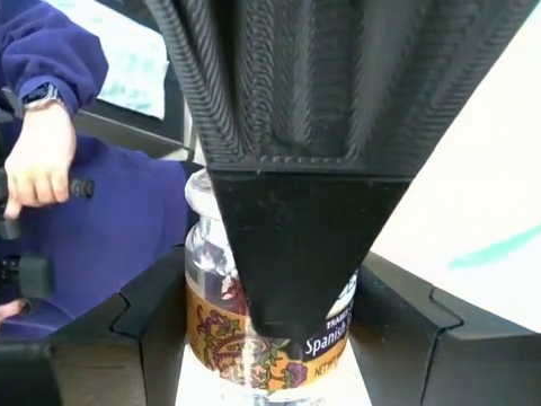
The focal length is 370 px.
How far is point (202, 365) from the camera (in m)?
0.084
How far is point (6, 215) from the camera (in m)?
0.343
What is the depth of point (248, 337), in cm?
7.7
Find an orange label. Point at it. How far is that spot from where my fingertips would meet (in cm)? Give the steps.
Where the fingertips would meet: at (271, 264), depth ≈ 10.9 cm
Orange label: at (289, 364), depth ≈ 7.7 cm
Forward = object depth - fingertip depth = 7.7 - 10.9 = -3.2 cm
Right of the fingertips ≈ 0.1 cm
Down from the fingertips ≈ 1.6 cm
Straight-line distance = √(forward² + right² + down²) = √((-3.2)² + 0.1² + 1.6²) = 3.6 cm
